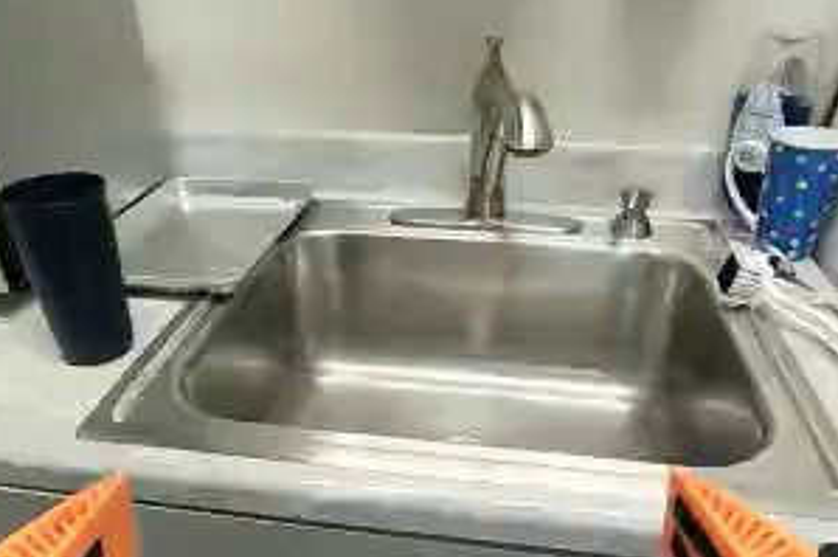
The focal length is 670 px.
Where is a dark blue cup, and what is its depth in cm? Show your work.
Pixel: (71, 271)
Edge pixels: (50, 175), (89, 365)
Size in pixels = sqrt((89 - 50)**2 + (365 - 175)**2) = 194 px
Physical size ~ 17.4 cm
Distance from the camera = focal length * physical size / size in pixels = 670 * 17.4 / 194 = 60.1 cm
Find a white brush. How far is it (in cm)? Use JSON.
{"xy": [833, 333], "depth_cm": 61.7}
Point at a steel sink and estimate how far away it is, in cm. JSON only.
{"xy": [456, 457], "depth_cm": 51.8}
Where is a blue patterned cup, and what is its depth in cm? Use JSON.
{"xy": [802, 192], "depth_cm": 71.9}
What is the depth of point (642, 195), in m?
0.813
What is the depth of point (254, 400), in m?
0.736
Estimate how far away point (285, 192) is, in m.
0.929
